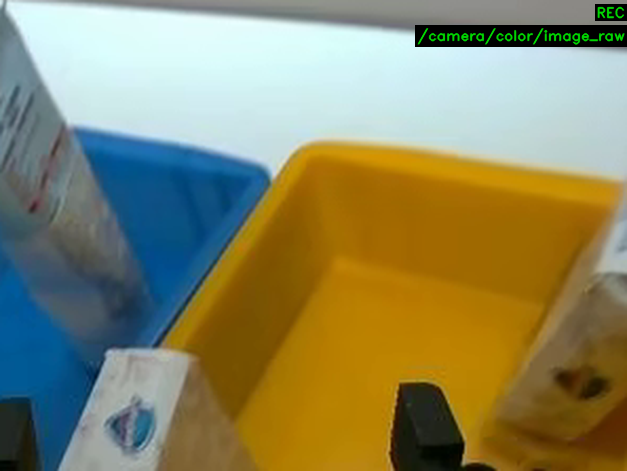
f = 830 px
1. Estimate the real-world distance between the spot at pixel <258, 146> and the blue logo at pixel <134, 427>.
about 29.2 cm
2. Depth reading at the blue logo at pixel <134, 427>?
about 24.5 cm
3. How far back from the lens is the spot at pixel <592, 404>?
about 30.6 cm
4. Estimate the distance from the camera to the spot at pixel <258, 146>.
about 51.5 cm
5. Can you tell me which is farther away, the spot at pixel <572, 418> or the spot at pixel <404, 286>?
the spot at pixel <404, 286>
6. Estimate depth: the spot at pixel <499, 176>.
about 35.2 cm
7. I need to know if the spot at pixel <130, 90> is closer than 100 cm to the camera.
yes
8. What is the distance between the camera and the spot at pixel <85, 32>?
about 65.5 cm
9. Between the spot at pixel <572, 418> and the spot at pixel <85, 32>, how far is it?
about 49.1 cm
